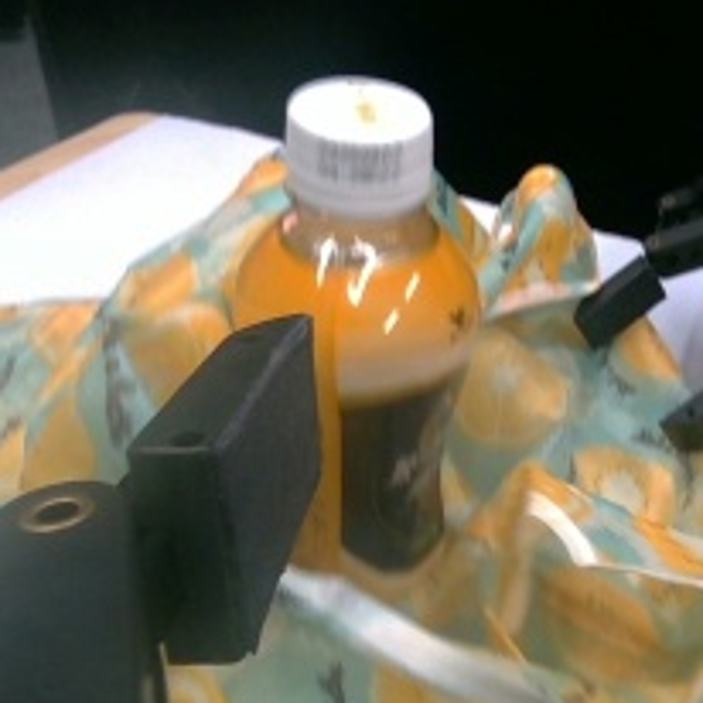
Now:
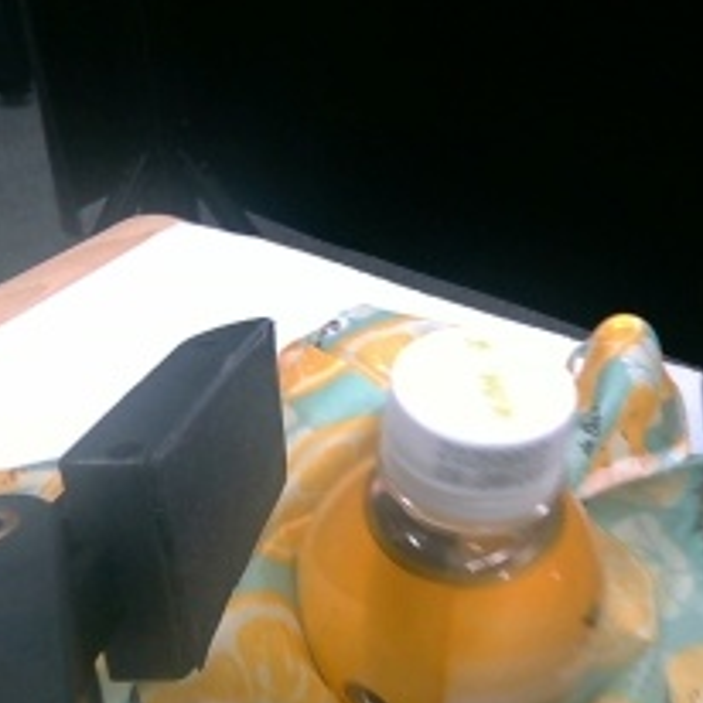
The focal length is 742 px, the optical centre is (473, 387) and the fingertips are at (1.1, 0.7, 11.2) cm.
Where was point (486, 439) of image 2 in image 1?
[354, 138]
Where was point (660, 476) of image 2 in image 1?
[570, 301]
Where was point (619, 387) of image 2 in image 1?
[535, 221]
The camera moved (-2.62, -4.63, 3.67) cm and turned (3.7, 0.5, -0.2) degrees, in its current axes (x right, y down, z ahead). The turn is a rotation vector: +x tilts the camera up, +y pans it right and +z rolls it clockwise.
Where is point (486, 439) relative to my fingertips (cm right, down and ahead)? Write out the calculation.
In image 1: (354, 138)
Lens distortion: small
With the camera's turn undone = (354, 138) rotated by (-3.7, -0.5, 0.2) degrees = (350, 190)
Disparity in y = 190 − 439 = -249 px
Pixels from centre = 190 − 387 = -197 px
Depth = (focal length × move down − pixels from centre × move ahead) ÷ disparity = (742 × (-4.63) − (-197) × 3.67) ÷ (-249) = (-3435.46 − (-722.99)) ÷ (-249) = -2712.47 ÷ (-249) = 10.9 cm
Right of the camera = (x − centre x) × depth ÷ focal length = (486 − 473) × 10.9 ÷ 742 = 0.2 cm
Down from the camera = (y − centre y) × depth ÷ focal length = (439 − 387) × 10.9 ÷ 742 = 0.8 cm
From the fingertips = (right, down, depth) − fingertips = (0.2, 0.8, 10.9) − (1.1, 0.7, 11.2) = (-0.9, 0.1, -0.3) cm
Between the fingers? yes
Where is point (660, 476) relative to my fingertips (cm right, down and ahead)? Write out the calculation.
In image 1: (570, 301)
Lens distortion: small
With the camera's turn undone = (570, 301) rotated by (-3.7, -0.5, 0.2) degrees = (563, 350)
Disparity in y = 350 − 476 = -126 px
Pixels from centre = 350 − 387 = -37 px
Depth = (focal length × move down − pixels from centre × move ahead) ÷ disparity = (742 × (-4.63) − (-37) × 3.67) ÷ (-126) = (-3435.46 − (-135.79)) ÷ (-126) = -3299.67 ÷ (-126) = 26.2 cm
Right of the camera = (x − centre x) × depth ÷ focal length = (660 − 473) × 26.2 ÷ 742 = 6.6 cm
Down from the camera = (y − centre y) × depth ÷ focal length = (476 − 387) × 26.2 ÷ 742 = 3.1 cm
From the fingertips = (right, down, depth) − fingertips = (6.6, 3.1, 26.2) − (1.1, 0.7, 11.2) = (5.5, 2.4, 15.0) cm
Between the fingers? no
